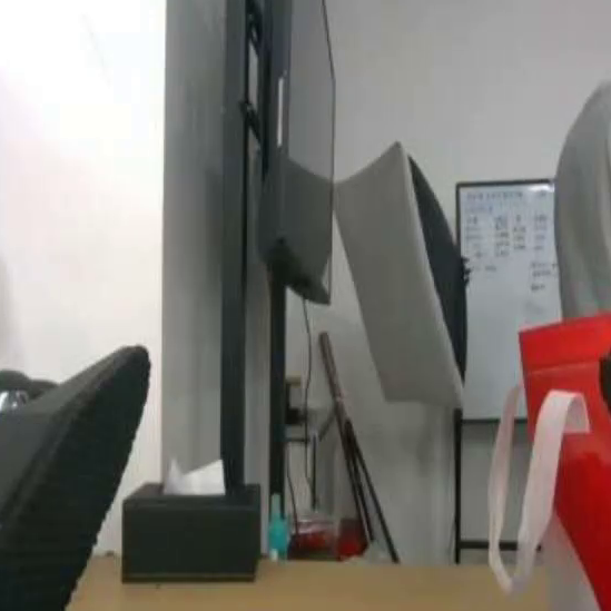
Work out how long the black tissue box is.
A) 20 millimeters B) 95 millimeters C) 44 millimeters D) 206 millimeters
D)
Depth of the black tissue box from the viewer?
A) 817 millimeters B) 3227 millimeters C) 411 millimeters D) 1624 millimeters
A)
